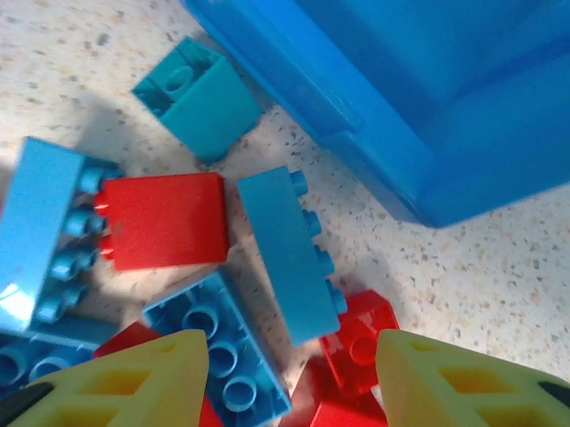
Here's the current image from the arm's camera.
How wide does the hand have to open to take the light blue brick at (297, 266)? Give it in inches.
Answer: Approx. 0.7 in.
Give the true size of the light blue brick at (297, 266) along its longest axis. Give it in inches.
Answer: Approx. 2.5 in.
